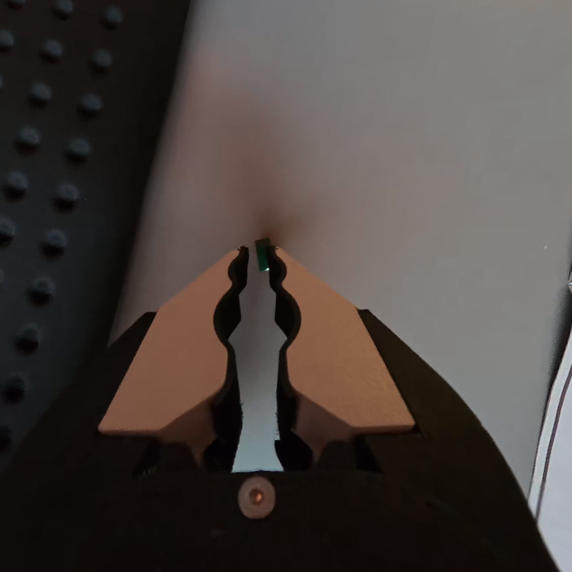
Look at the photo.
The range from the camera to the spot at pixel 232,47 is 16.8 cm.
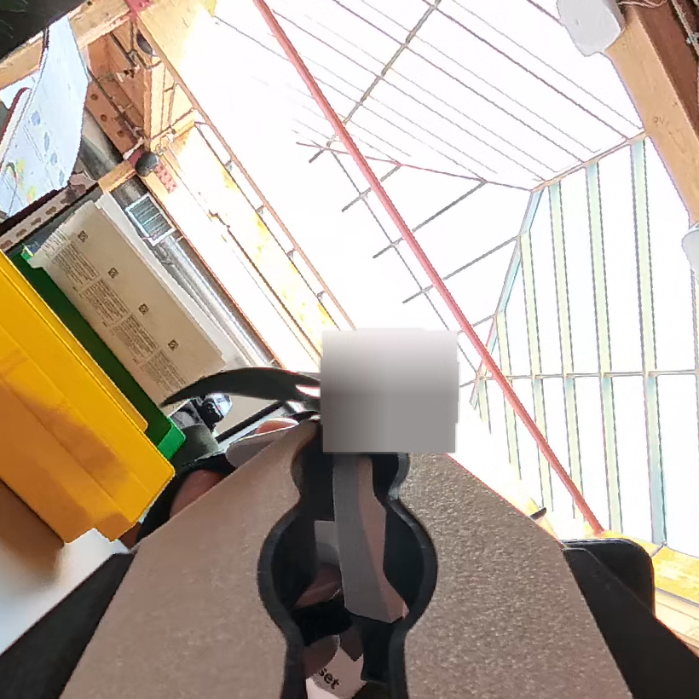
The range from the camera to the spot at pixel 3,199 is 131.2 cm.
